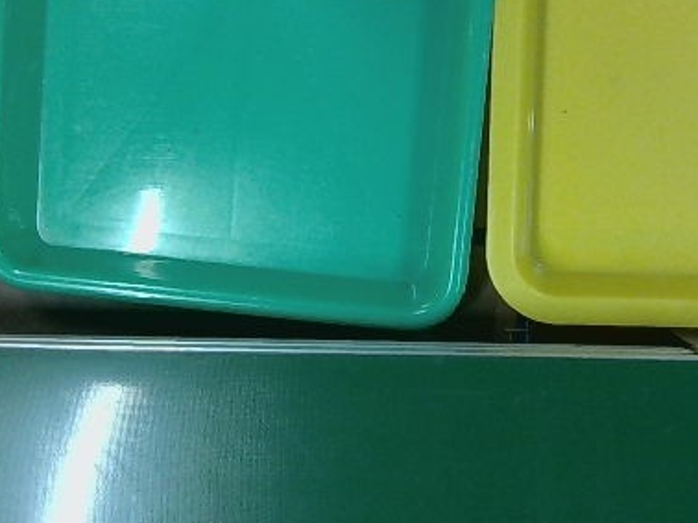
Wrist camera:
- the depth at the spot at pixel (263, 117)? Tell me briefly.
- Roughly 46 centimeters.
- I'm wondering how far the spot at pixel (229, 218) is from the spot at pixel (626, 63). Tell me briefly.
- approx 22 centimeters
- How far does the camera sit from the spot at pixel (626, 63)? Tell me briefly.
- Depth: 44 centimeters.
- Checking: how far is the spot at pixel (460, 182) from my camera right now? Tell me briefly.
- Looks like 42 centimeters.
